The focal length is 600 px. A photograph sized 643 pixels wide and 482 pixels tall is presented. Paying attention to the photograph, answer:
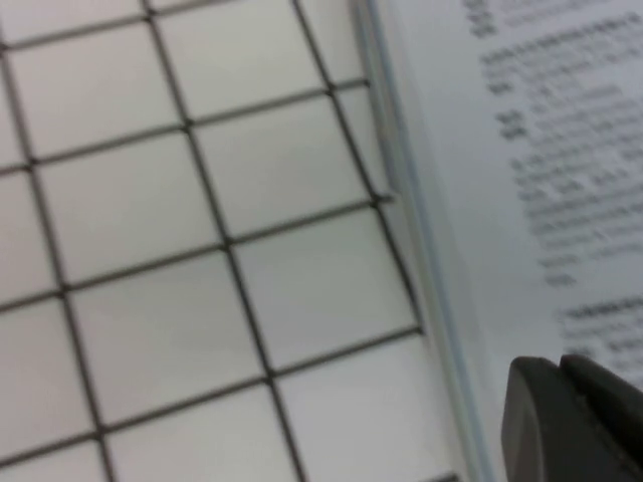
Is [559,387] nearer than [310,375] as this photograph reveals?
Yes

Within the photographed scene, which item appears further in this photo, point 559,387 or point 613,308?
point 613,308

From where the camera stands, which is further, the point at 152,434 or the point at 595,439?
the point at 152,434

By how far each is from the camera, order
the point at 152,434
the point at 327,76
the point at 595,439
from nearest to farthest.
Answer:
the point at 595,439 < the point at 152,434 < the point at 327,76

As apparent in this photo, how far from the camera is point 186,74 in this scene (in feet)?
0.75

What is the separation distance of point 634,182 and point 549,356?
0.256 feet

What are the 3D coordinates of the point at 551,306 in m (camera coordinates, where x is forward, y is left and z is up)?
(0.212, -0.081, -0.020)

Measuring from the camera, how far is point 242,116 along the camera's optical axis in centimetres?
22.5

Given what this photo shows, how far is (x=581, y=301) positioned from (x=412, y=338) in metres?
0.06

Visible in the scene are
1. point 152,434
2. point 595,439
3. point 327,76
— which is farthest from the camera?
point 327,76

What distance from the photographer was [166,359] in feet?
0.64

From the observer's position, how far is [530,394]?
0.320 ft

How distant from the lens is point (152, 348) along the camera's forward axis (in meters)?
0.20

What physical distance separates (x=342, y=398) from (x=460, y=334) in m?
0.05

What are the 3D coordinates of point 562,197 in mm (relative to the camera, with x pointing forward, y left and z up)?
(226, -90, 19)

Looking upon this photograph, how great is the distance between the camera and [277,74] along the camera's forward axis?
0.762ft

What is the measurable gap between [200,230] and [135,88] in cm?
6.1

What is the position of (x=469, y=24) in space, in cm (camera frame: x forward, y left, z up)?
(24.7, -6.1, 9.1)

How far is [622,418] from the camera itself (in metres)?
0.09

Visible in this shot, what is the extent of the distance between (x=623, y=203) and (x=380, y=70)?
0.340 ft

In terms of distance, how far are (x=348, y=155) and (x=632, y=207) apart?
107mm

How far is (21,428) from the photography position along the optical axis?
18.7 cm

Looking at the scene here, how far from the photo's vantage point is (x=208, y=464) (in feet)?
0.62
